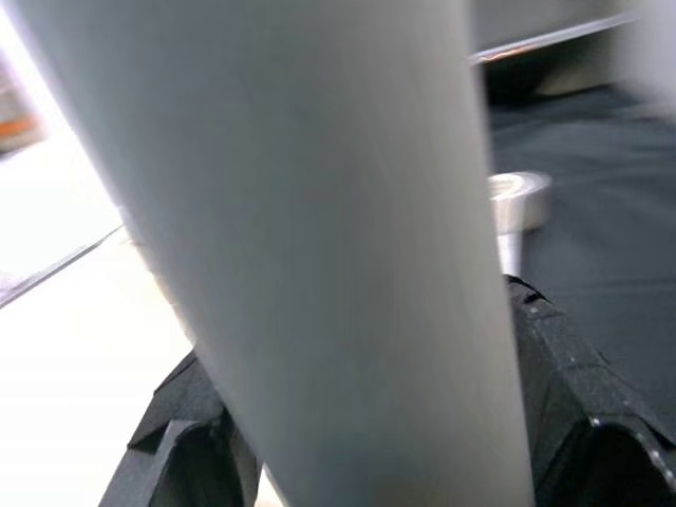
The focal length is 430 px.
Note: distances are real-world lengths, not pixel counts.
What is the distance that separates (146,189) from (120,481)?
0.038 m

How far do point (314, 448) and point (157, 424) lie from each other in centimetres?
2.4

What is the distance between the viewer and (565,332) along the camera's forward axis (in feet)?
0.224

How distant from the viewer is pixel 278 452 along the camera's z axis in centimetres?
6.0

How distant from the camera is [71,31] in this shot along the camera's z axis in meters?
0.047

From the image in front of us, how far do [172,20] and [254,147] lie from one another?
0.015 metres

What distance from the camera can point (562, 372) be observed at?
61 millimetres

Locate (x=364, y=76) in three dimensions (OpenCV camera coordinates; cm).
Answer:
(0.3, -1.9, 4.6)

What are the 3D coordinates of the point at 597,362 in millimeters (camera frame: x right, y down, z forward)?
(38, 16, 63)

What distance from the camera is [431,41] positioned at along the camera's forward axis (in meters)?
0.049

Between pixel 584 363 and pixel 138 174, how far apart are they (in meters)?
0.066

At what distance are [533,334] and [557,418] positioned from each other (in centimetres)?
1.3

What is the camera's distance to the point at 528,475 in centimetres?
6.5

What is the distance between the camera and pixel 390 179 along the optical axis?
5.0 cm

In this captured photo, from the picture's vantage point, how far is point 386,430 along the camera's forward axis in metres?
0.054

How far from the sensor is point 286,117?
4.6 centimetres

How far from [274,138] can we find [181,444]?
0.043 m

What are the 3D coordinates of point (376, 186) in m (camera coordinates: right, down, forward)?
(0.004, -0.007, 0.050)
